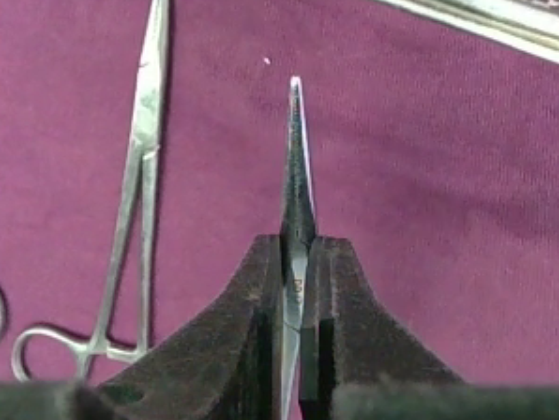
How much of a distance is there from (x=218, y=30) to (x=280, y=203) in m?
0.05

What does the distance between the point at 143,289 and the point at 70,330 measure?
32 millimetres

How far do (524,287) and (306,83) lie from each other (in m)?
0.08

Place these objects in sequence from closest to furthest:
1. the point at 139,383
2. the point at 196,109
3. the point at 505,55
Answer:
the point at 139,383, the point at 505,55, the point at 196,109

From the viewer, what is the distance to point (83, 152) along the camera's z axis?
0.660 ft

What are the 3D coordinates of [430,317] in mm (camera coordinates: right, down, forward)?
(41, 29, 202)

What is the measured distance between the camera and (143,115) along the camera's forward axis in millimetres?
189

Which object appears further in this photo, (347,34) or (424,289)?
(424,289)

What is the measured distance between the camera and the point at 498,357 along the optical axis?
203 millimetres

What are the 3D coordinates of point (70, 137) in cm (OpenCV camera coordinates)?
(-5.5, -1.9, 20.0)

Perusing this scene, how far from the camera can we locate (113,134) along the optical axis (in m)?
0.20

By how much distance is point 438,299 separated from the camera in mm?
199

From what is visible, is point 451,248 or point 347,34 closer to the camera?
point 347,34

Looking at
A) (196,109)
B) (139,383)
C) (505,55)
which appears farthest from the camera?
(196,109)

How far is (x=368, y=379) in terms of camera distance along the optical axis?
3.15 inches

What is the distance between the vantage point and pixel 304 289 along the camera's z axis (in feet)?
0.40

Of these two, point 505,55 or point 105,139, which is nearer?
point 505,55

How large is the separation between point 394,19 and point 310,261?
0.223 feet

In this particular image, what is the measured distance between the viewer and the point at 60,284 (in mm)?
223

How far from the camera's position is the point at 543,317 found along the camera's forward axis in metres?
0.19

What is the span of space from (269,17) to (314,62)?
1.5cm

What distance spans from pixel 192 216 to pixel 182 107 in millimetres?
31

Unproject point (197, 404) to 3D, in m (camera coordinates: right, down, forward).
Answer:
(-0.008, 0.019, 0.073)
